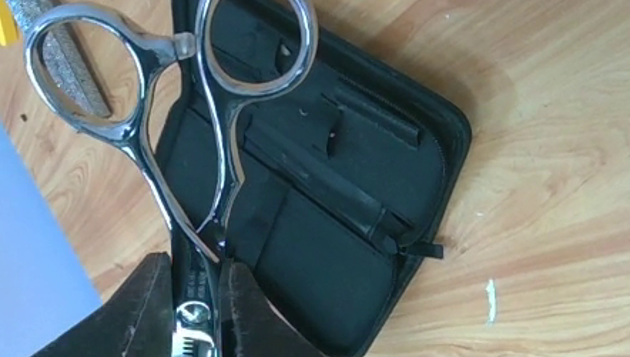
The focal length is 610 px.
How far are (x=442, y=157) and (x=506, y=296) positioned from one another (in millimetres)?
94

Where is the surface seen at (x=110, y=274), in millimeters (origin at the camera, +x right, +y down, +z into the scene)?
(-252, 118, 722)

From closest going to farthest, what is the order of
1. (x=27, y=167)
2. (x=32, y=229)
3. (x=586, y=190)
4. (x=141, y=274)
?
1. (x=141, y=274)
2. (x=586, y=190)
3. (x=27, y=167)
4. (x=32, y=229)

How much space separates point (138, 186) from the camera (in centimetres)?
58.8

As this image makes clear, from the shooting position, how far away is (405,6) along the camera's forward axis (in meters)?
0.33

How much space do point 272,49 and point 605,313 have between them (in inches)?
8.76

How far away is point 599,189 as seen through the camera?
300mm

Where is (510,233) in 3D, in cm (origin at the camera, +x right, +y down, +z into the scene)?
(10.1, 2.9, 33.9)

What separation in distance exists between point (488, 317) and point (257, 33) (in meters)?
0.21

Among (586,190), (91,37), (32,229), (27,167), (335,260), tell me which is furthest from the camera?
(32,229)

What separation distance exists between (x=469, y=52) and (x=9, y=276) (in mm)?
717

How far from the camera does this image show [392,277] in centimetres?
39.1

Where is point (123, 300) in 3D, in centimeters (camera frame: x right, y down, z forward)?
(-3.5, 2.2, 10.7)

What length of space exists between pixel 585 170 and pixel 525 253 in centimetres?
5.8

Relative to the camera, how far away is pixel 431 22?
32.1 cm

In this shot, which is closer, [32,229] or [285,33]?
[285,33]

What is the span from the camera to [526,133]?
1.024 ft

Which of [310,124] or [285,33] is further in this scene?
[310,124]

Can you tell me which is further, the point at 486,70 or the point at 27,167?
the point at 27,167

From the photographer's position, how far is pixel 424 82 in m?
0.34

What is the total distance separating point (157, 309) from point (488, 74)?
0.24 m

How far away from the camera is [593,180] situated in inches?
11.83

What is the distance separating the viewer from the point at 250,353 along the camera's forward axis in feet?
0.28
